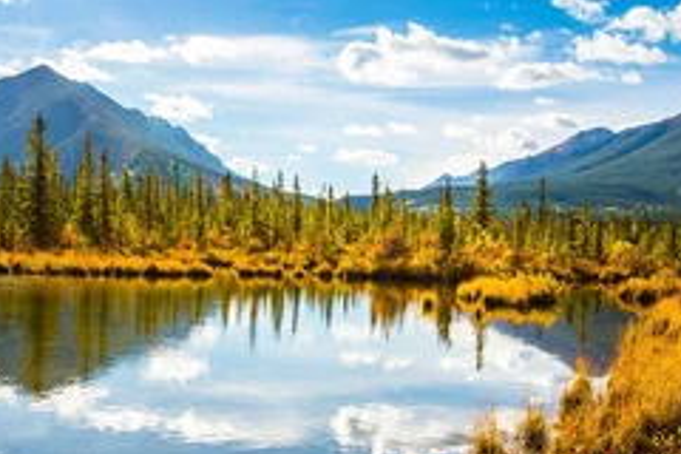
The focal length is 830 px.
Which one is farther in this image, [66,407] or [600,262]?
[600,262]

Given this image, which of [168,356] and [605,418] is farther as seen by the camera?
[168,356]

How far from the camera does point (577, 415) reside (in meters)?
15.9

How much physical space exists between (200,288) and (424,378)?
2738 cm

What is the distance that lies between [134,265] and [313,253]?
73.3 feet

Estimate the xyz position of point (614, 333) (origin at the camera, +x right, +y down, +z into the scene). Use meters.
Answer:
(10.83, 4.47, 35.68)

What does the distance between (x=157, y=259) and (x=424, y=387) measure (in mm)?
40798

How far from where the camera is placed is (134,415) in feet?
52.1

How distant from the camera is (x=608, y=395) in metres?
16.7

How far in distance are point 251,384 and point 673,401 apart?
32.1ft

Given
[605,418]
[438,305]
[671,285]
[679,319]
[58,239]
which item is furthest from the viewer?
[58,239]

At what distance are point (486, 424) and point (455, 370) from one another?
305 inches

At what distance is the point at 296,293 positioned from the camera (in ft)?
160

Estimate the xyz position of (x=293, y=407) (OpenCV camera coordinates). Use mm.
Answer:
(-1082, 4032, 18184)

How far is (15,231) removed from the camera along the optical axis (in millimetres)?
72356

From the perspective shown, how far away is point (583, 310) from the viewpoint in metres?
45.7

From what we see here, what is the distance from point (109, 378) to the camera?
19.3 metres

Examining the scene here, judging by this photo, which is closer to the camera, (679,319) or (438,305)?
(679,319)

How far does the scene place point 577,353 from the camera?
2919cm

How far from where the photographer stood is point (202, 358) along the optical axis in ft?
77.2

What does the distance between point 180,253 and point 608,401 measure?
54.8 metres

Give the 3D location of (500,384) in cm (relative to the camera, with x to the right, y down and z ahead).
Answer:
(405, 418, 2232)

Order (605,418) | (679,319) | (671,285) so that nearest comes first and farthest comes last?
(605,418) → (679,319) → (671,285)
